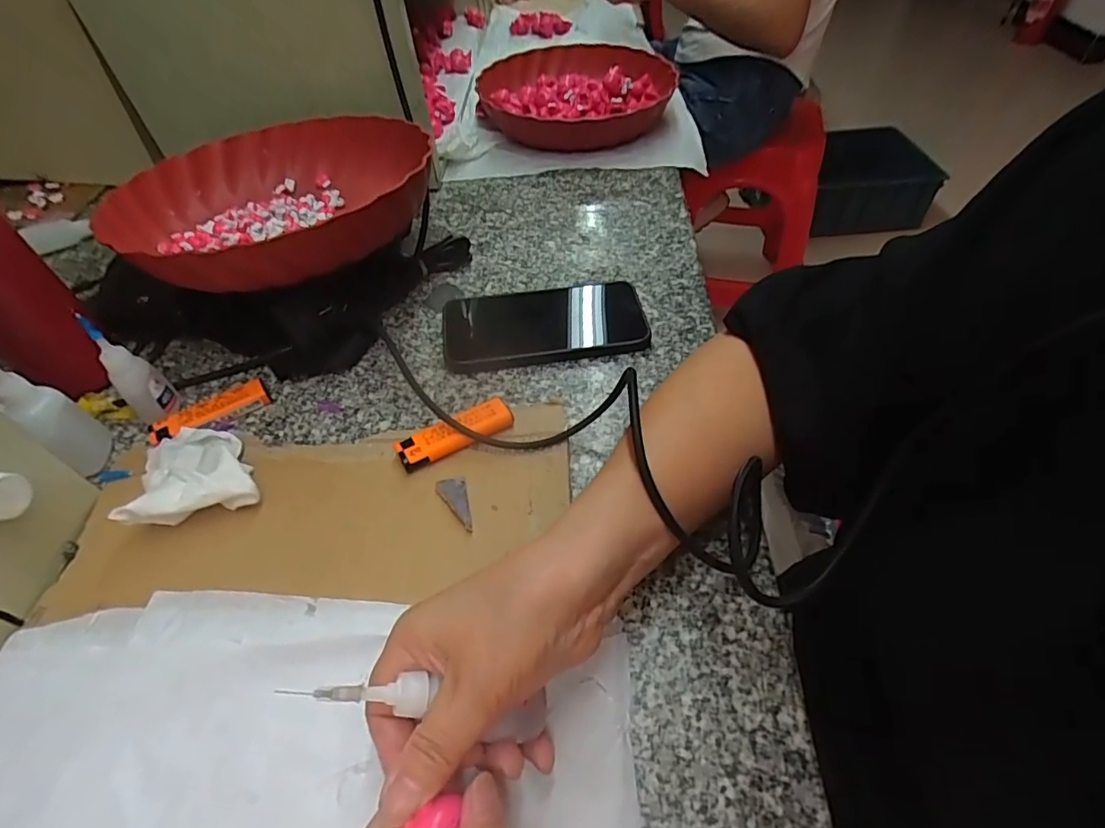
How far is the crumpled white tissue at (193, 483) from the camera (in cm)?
35.1
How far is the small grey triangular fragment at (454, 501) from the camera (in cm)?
33.6
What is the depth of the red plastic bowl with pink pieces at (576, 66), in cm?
71.9
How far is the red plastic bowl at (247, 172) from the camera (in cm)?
44.4
